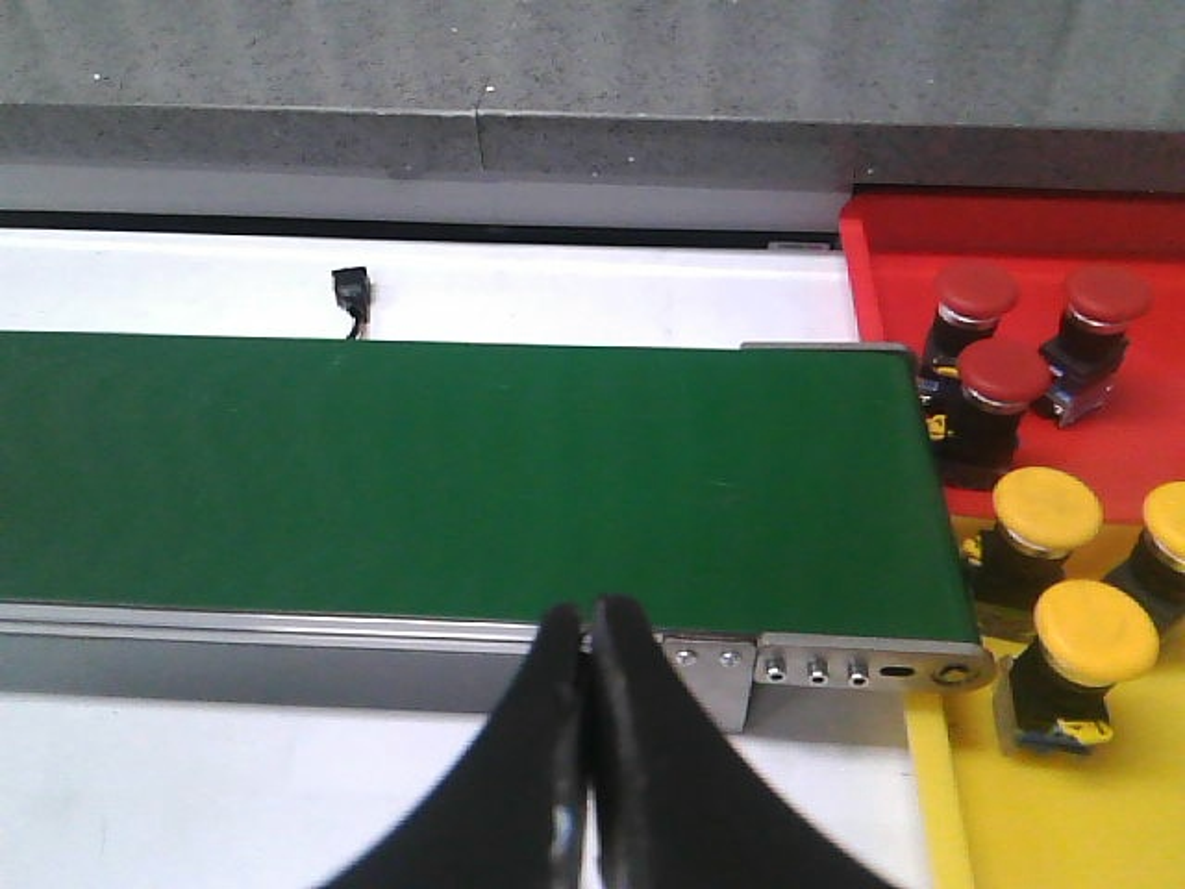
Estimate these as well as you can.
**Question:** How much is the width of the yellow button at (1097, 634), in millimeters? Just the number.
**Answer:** 36

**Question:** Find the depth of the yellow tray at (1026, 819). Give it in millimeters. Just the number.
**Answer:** 337

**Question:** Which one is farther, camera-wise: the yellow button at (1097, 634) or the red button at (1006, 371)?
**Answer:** red button

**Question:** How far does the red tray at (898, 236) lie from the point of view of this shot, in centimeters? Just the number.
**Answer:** 56.3

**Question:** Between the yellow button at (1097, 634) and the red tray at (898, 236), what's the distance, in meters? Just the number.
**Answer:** 0.318

